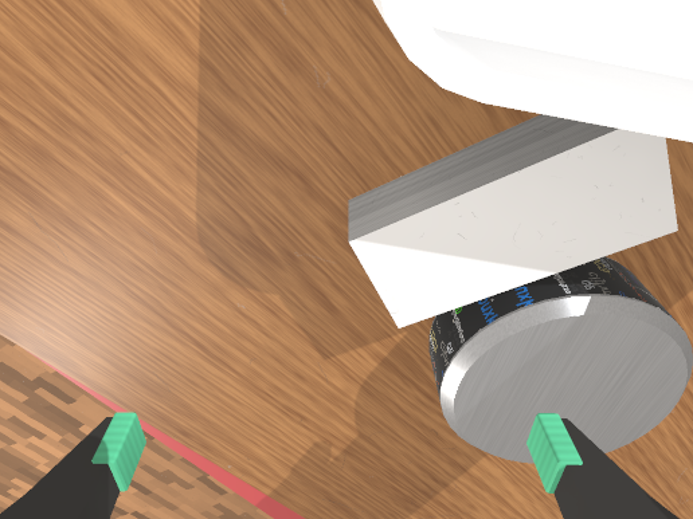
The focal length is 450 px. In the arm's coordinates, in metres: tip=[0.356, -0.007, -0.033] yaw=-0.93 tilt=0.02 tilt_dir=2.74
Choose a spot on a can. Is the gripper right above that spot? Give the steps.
Can: pixel (560, 360)
Spot straight below the gripper: (338, 279)
Error right in the picture ≈ 0.073 m
Error up in the picture ≈ -0.006 m
Picture right, in the arm's axes = (cos(yaw), sin(yaw)) = (cos(-0.93), sin(-0.93)) = (0.598, -0.802)
Picture up, in the arm's axes = (-sin(yaw), cos(yaw)) = (0.802, 0.598)
Move = error right × picture right + error up × picture up = 0.073 × (0.598, -0.802) + (-0.006) × (0.802, 0.598) = (0.039, -0.062) m
Target = tip + move = (0.356, -0.007) + (0.039, -0.062) = (0.395, -0.069) m
Distance to move = √(0.039² + (-0.062)²) = 0.073 m
Lined up (within 0.02 m)? 0.073 ≥ 0.02, so no
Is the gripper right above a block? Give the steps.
Block: pixel (511, 213)
Spot straight below the gripper: (338, 279)
Error right in the picture ≈ 0.049 m
Error up in the picture ≈ 0.044 m
Picture right, in the arm's axes = (cos(yaw), sin(yaw)) = (cos(-0.93), sin(-0.93)) = (0.598, -0.802)
Picture up, in the arm's axes = (-sin(yaw), cos(yaw)) = (0.802, 0.598)
Move = error right × picture right + error up × picture up = 0.049 × (0.598, -0.802) + 0.044 × (0.802, 0.598) = (0.065, -0.013) m
Target = tip + move = (0.356, -0.007) + (0.065, -0.013) = (0.421, -0.020) m
Distance to move = √(0.065² + (-0.013)²) = 0.066 m
Lined up (within 0.02 m)? 0.066 ≥ 0.02, so no
